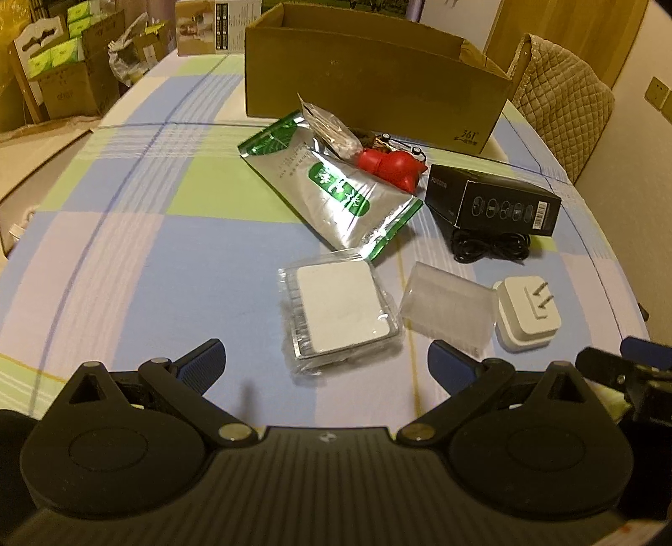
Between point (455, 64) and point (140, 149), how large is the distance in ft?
1.273

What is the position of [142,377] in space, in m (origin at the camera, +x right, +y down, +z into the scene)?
(-0.056, 0.033, 0.078)

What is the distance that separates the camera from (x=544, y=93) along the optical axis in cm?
60.4

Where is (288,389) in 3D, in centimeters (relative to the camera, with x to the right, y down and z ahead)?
(-2.5, 8.0, 19.0)

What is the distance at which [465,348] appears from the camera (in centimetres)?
22.0

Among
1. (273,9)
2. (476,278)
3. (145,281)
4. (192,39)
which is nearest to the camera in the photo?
(145,281)

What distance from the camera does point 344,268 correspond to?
0.669 feet

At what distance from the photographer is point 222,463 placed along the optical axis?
0.049 meters

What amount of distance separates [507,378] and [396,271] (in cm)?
18.2

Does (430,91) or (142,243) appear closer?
(142,243)

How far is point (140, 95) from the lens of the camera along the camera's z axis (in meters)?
0.392

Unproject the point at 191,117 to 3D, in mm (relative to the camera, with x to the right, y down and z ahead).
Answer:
(-185, -202, 361)

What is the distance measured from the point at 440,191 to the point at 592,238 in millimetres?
289

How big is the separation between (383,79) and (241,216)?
0.228 meters

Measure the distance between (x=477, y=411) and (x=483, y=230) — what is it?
22.4cm

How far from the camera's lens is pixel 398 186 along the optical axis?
0.288 m

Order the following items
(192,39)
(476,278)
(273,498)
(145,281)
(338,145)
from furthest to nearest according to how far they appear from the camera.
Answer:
(192,39)
(338,145)
(476,278)
(145,281)
(273,498)

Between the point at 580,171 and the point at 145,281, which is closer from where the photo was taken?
the point at 145,281

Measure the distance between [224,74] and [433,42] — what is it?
1.204 feet

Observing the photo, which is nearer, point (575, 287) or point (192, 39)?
point (575, 287)

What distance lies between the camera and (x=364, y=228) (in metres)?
0.248

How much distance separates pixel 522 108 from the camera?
2.148 ft

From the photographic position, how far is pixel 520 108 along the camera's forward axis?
0.655 metres
